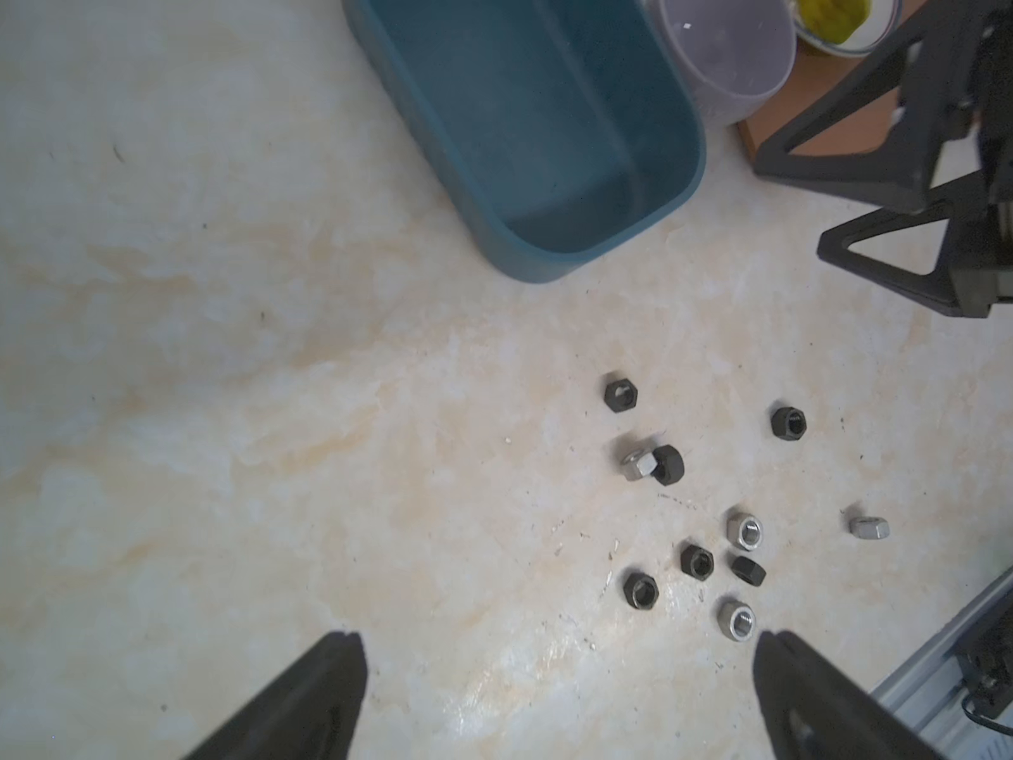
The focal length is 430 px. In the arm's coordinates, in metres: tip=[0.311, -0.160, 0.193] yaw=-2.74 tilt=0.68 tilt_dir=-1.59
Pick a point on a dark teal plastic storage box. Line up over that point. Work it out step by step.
Dark teal plastic storage box: at (539, 96)
Going straight down, the gripper lands at: (455, 527)
Offset right in the image ≈ 0.051 m
Offset up in the image ≈ 0.286 m
Image right, in the arm's axes = (cos(yaw), sin(yaw)) = (cos(-2.74), sin(-2.74)) = (-0.920, -0.391)
Image up, in the arm's axes = (-sin(yaw), cos(yaw)) = (0.391, -0.920)
Move = offset right × image right + offset up × image up = 0.051 × (-0.920, -0.391) + 0.286 × (0.391, -0.920) = (0.065, -0.283) m
Goal = tip + move = (0.311, -0.160) + (0.065, -0.283) = (0.376, -0.443) m
Distance to move = √(0.065² + (-0.283)²) = 0.290 m
Lined up before moving (within 0.02 m)? 0.290 ≥ 0.02, so no
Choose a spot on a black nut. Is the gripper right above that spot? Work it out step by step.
Black nut: at (787, 420)
Going straight down, the gripper lands at: (455, 527)
Offset right in the image ≈ 0.255 m
Offset up in the image ≈ 0.069 m
Image right, in the arm's axes = (cos(yaw), sin(yaw)) = (cos(-2.74), sin(-2.74)) = (-0.920, -0.391)
Image up, in the arm's axes = (-sin(yaw), cos(yaw)) = (0.391, -0.920)
Move = offset right × image right + offset up × image up = 0.255 × (-0.920, -0.391) + 0.069 × (0.391, -0.920) = (-0.208, -0.163) m
Goal = tip + move = (0.311, -0.160) + (-0.208, -0.163) = (0.103, -0.323) m
Distance to move = √((-0.208)² + (-0.163)²) = 0.264 m
Lined up (within 0.02 m)? 0.264 ≥ 0.02, so no
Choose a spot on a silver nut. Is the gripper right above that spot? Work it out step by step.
Silver nut: at (745, 531)
Going straight down, the gripper lands at: (455, 527)
Offset right in the image ≈ 0.218 m
Offset up in the image ≈ -0.011 m
Image right, in the arm's axes = (cos(yaw), sin(yaw)) = (cos(-2.74), sin(-2.74)) = (-0.920, -0.391)
Image up, in the arm's axes = (-sin(yaw), cos(yaw)) = (0.391, -0.920)
Move = offset right × image right + offset up × image up = 0.218 × (-0.920, -0.391) + (-0.011) × (0.391, -0.920) = (-0.205, -0.075) m
Goal = tip + move = (0.311, -0.160) + (-0.205, -0.075) = (0.106, -0.235) m
Distance to move = √((-0.205)² + (-0.075)²) = 0.218 m
Lined up (within 0.02 m)? 0.218 ≥ 0.02, so no
